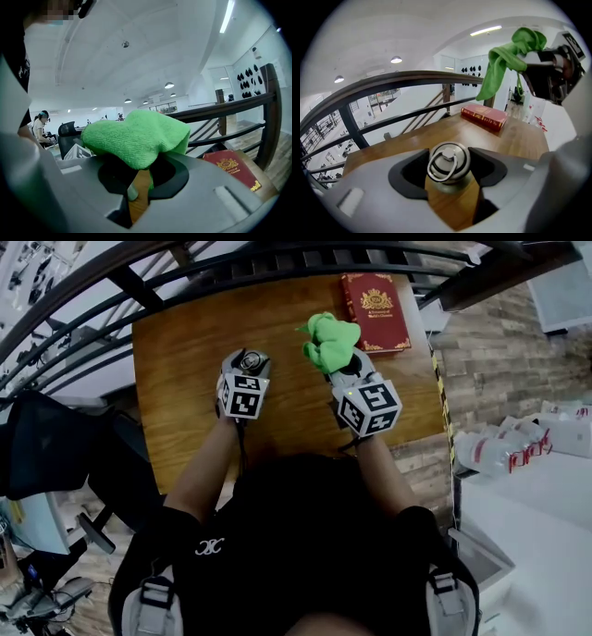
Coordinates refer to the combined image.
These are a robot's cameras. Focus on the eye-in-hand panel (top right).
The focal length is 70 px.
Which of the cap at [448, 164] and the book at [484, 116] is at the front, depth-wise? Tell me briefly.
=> Looks like the cap.
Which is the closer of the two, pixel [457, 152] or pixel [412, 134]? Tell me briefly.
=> Should be pixel [457, 152].
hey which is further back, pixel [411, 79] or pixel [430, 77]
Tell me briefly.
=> Pixel [430, 77] lies farther out.
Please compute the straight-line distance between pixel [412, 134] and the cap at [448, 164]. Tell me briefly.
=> That's roughly 267 mm.
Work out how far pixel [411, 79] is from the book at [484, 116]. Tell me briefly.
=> Best guess: 421 mm.
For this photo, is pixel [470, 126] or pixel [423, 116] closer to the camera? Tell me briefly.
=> It's pixel [470, 126].
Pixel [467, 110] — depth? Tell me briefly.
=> 428 mm, roughly.
